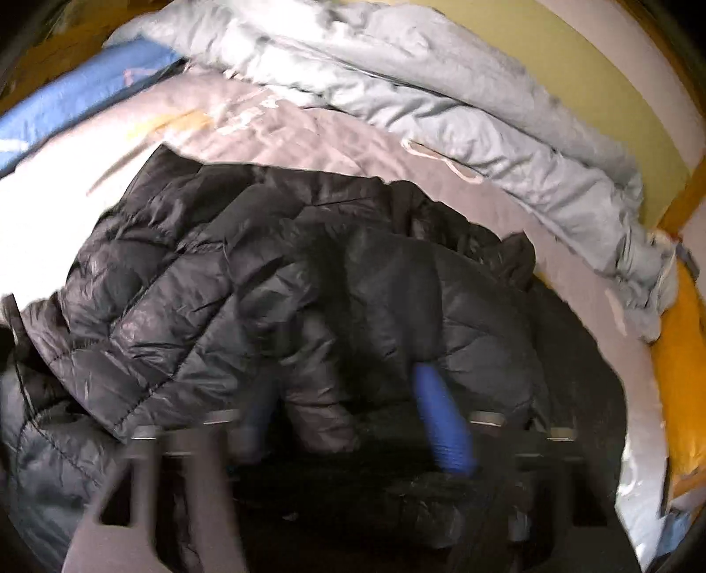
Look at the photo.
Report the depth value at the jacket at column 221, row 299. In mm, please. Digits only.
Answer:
128
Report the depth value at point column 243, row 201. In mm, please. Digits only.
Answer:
161
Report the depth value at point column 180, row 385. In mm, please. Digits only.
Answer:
103
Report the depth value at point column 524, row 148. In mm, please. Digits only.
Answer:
357
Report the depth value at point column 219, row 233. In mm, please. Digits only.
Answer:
144
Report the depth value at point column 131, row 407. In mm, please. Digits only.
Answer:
89
